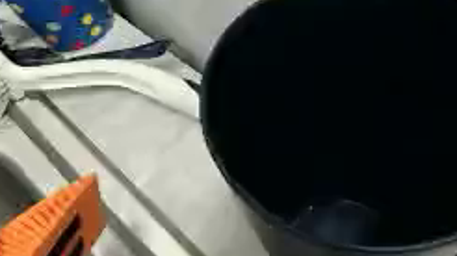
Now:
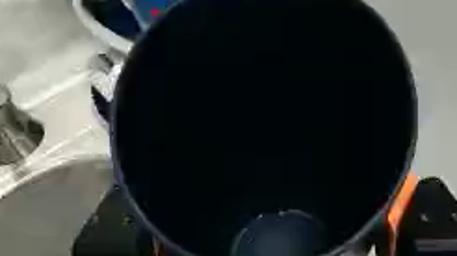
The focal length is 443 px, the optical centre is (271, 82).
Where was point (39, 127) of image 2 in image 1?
out of view
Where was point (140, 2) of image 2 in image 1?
out of view
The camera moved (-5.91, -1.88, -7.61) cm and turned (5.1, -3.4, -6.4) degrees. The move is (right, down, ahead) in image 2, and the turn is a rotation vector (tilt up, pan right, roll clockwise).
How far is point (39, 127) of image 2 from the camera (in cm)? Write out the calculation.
Match in image 1: out of view, so can't triangulate
Depth by eye ≈ 42.3 cm
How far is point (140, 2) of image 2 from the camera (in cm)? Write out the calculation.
Match in image 1: out of view, so can't triangulate
Depth by eye ≈ 36.1 cm
